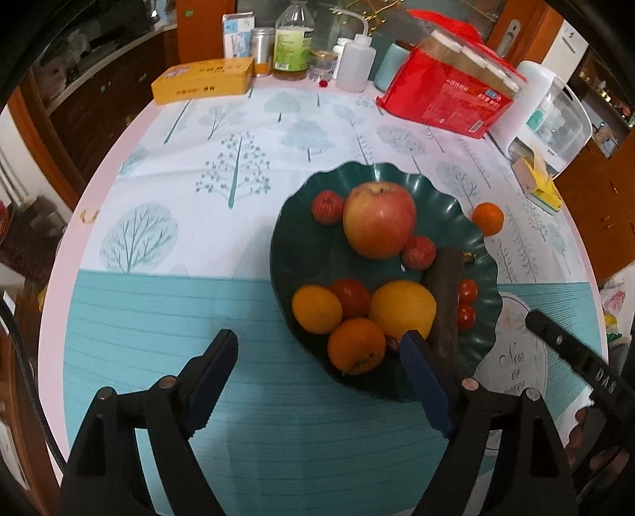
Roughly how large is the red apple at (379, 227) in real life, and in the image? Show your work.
Actual size: about 6.6 cm
Endpoints: (379, 181), (379, 259)
Size in pixels = 259 - 181 = 78 px
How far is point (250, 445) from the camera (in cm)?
14.6
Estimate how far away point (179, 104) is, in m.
0.31
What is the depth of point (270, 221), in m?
0.23
